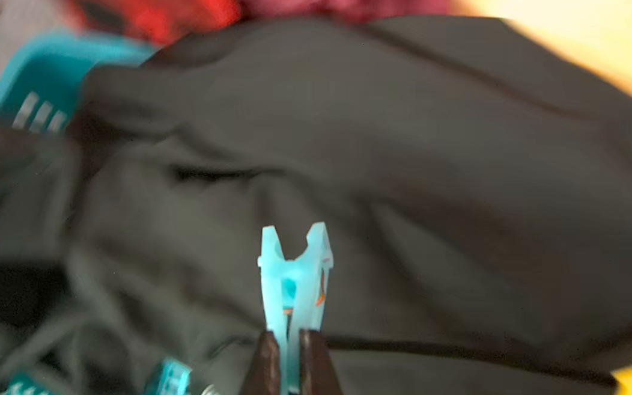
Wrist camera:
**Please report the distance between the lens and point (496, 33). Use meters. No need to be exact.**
Around 0.22 meters.

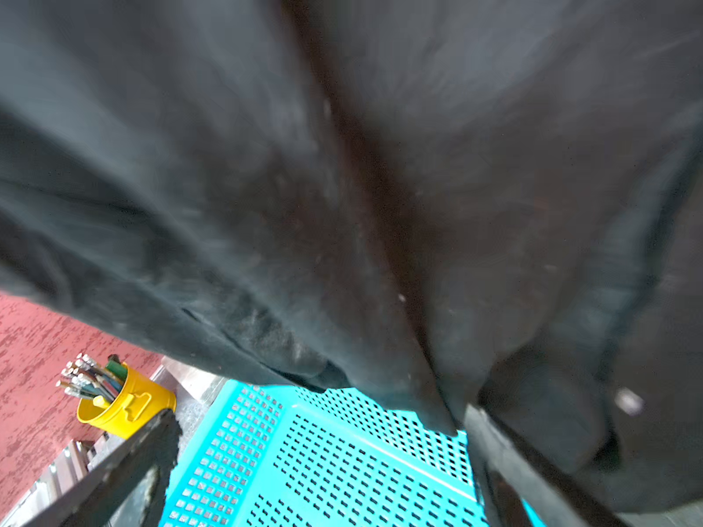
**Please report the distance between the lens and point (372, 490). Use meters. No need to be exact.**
Around 0.35 meters.

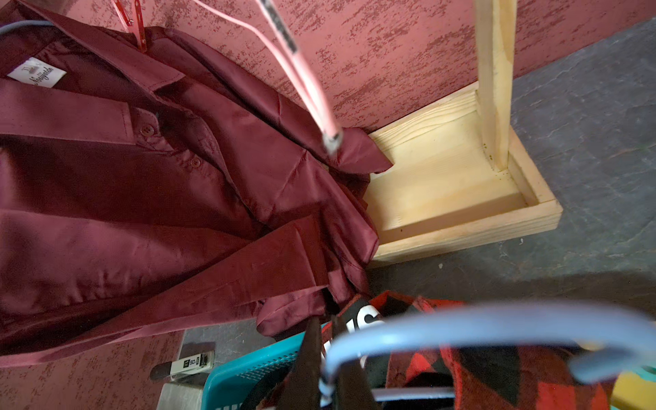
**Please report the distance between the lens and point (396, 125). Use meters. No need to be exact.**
Around 0.44 meters.

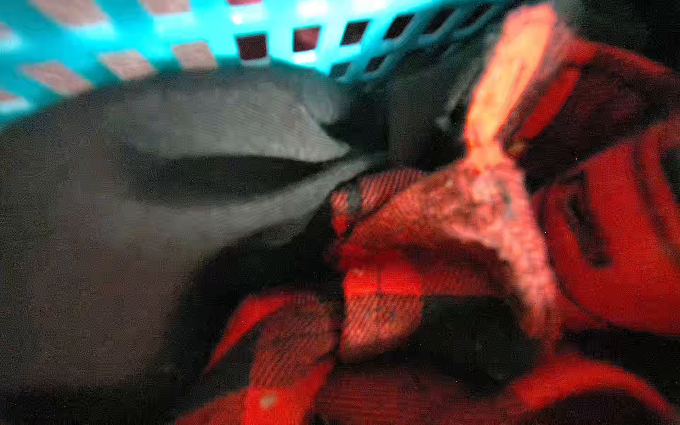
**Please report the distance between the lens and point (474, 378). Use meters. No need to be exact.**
Around 0.06 meters.

